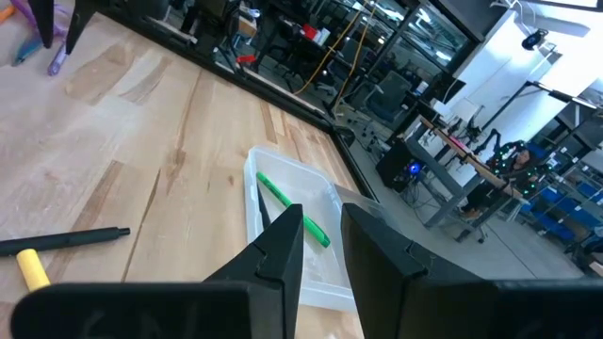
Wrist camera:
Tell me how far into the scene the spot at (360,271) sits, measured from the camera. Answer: ~8.9 centimetres
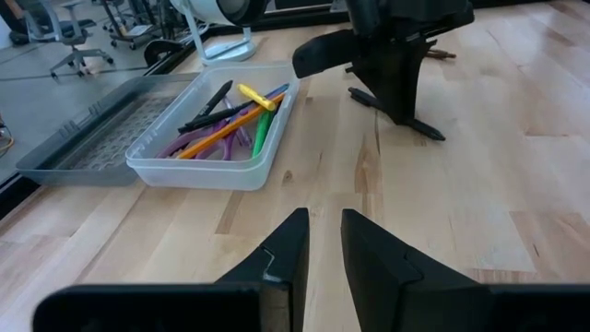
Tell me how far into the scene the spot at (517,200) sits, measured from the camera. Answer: ~22.2 centimetres
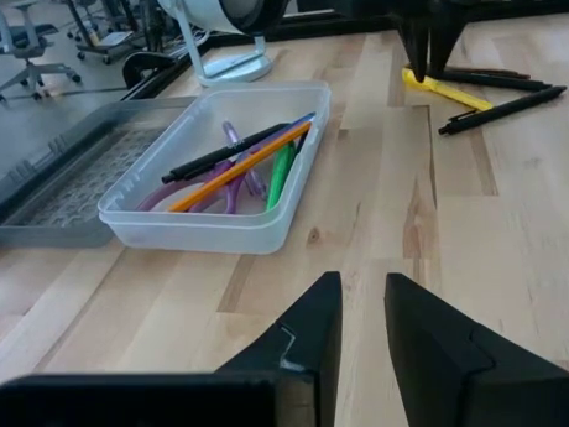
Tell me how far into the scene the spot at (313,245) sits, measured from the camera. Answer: ~27.2 centimetres
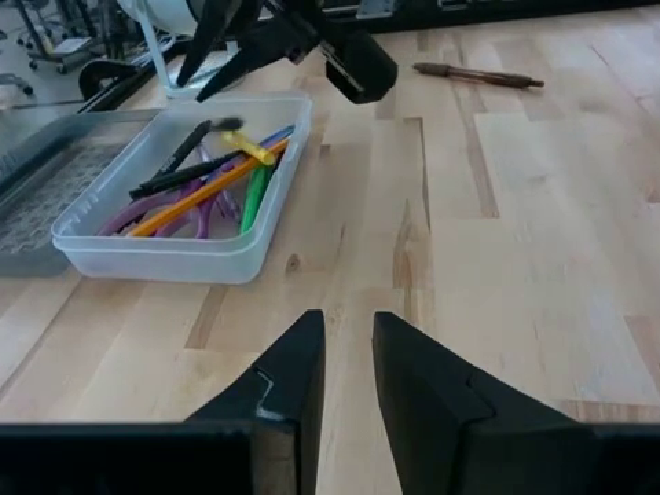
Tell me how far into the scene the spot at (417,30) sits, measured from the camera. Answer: ~60.1 centimetres
